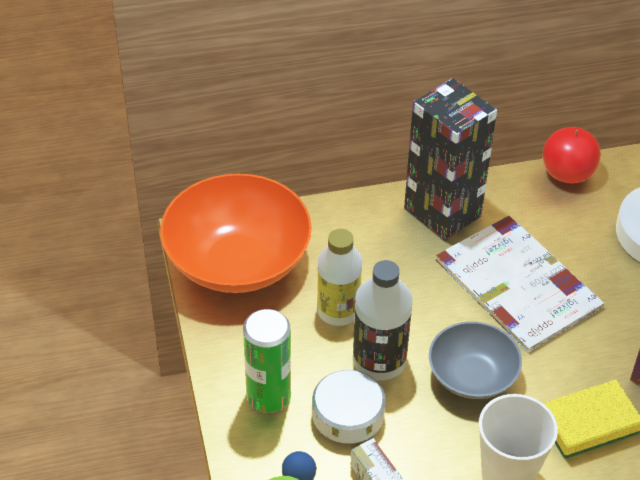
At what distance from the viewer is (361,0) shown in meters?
1.946

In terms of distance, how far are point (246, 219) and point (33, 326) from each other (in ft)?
3.130

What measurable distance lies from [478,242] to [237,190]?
0.321 metres

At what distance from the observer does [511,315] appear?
65.28 inches

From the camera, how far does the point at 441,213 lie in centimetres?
172.4

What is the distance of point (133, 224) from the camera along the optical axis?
275.6cm

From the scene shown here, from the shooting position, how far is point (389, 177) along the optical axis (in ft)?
7.342

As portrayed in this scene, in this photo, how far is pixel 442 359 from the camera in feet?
5.284

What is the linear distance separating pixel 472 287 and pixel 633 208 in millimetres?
247

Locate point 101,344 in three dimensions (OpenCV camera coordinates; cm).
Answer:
(-41.5, 19.9, 254.9)

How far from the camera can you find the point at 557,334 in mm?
1651

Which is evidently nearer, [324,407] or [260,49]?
[324,407]

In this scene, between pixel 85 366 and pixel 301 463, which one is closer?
pixel 301 463

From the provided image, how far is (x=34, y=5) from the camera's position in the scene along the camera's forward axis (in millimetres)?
3230

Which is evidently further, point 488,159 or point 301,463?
point 488,159

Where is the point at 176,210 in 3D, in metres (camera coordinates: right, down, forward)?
(-0.184, -0.038, 1.719)

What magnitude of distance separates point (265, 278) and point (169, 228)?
0.158 metres
